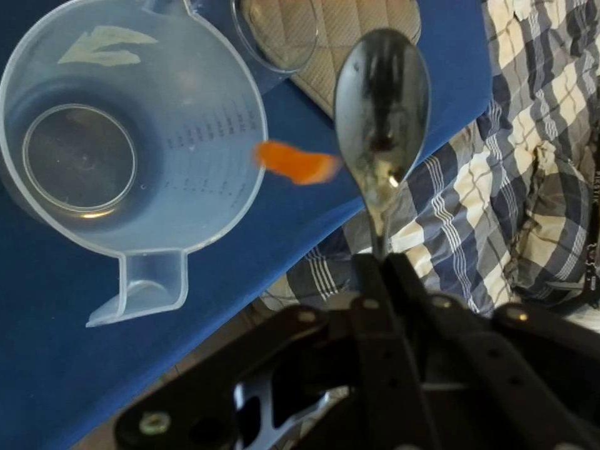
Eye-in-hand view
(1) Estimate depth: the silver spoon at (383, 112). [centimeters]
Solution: Depth: 16.5 cm.
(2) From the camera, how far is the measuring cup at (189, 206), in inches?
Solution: It's 12.1 in away.
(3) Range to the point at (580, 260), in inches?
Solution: Around 50.9 in.
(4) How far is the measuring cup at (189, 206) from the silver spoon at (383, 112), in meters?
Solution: That's roughly 0.179 m.
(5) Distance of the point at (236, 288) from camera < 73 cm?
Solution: Yes
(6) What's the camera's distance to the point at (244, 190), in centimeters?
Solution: The point at (244, 190) sits about 27.5 cm away.
